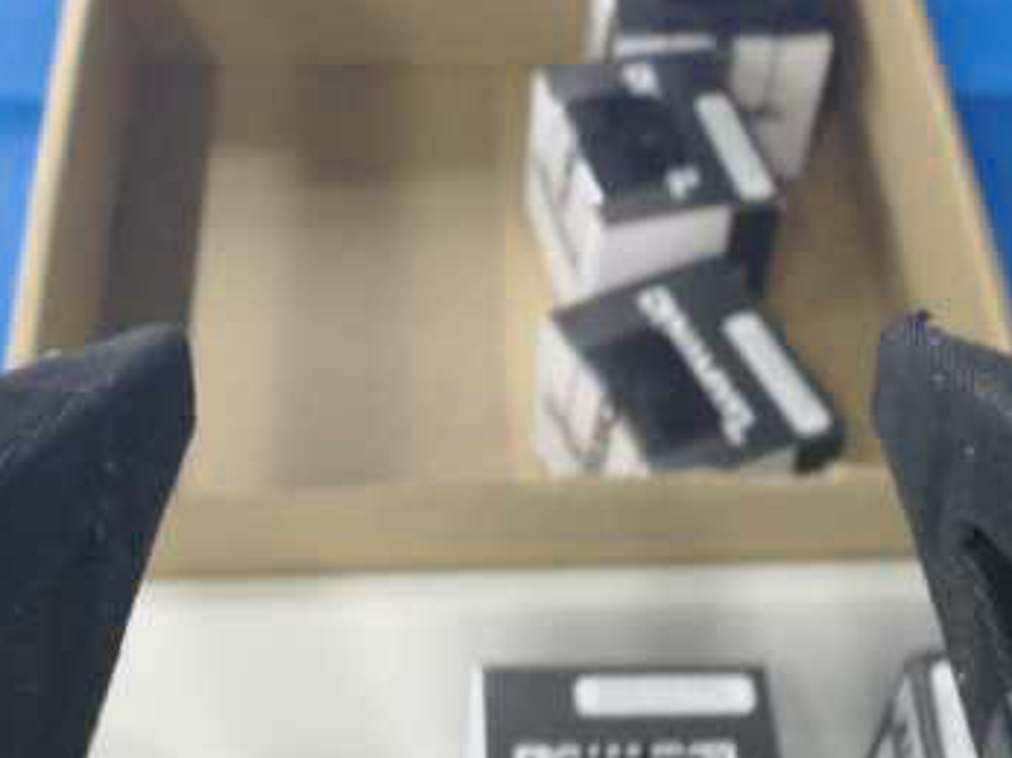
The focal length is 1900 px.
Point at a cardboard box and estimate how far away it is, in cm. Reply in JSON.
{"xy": [282, 153], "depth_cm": 54.1}
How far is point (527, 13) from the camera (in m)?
0.553
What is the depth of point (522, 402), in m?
0.487
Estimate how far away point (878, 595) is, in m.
0.414
